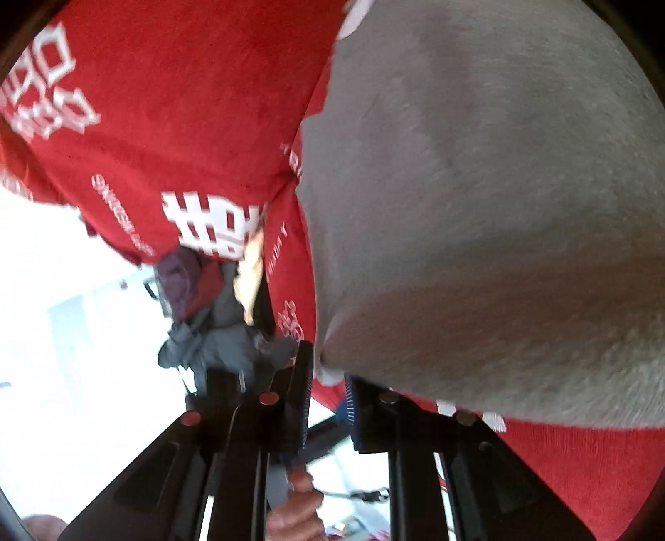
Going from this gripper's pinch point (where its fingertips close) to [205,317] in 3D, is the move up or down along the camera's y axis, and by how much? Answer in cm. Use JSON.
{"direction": "down", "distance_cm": 7.6}

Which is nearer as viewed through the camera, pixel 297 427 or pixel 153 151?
pixel 297 427

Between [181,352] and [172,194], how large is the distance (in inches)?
22.96

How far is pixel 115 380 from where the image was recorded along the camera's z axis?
1.977m

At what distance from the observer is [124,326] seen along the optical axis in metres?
2.196

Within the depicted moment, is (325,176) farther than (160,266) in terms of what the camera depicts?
No

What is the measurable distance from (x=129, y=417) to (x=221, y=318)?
2624mm

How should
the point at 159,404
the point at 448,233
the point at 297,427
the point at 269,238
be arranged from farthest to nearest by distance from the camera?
the point at 159,404 > the point at 269,238 > the point at 448,233 > the point at 297,427

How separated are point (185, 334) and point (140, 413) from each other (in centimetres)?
247.5

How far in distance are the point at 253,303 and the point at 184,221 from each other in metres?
0.320

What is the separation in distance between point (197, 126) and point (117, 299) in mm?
2946

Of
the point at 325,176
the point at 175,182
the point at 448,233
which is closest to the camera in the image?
the point at 448,233

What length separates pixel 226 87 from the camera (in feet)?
0.666

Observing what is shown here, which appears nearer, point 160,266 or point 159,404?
point 160,266

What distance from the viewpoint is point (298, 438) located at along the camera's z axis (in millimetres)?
70

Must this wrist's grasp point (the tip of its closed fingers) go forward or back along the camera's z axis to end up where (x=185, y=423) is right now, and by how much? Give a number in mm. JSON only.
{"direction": "back", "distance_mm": 63}

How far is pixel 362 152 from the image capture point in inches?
6.24

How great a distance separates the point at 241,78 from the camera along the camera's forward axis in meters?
0.197

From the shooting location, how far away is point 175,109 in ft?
0.708

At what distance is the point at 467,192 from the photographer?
0.312 feet

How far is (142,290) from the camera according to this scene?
237.4 cm

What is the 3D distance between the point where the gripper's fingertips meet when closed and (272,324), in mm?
664

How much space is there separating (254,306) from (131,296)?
2.513 meters

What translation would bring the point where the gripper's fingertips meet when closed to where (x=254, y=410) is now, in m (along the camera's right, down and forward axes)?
(-0.024, 0.005, -0.055)

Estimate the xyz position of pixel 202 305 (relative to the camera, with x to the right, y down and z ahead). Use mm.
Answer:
(-415, 73, 785)

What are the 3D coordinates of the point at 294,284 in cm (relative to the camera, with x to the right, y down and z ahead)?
(-6.5, 0.2, 51.5)

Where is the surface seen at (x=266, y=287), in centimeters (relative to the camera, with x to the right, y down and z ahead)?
(-17.8, 1.2, 74.5)
